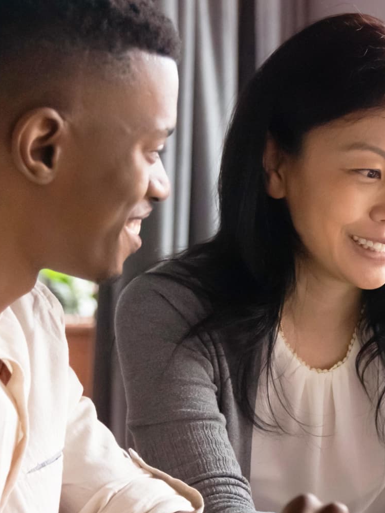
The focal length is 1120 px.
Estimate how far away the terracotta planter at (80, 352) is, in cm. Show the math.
Endpoints: (85, 317), (85, 396)
Real span ≈ 21.7 cm
Apparent span = 396 − 317 = 79 px
Depth = focal length × real span ÷ apparent span = 1120 × 21.7 ÷ 79 = 307.6 cm
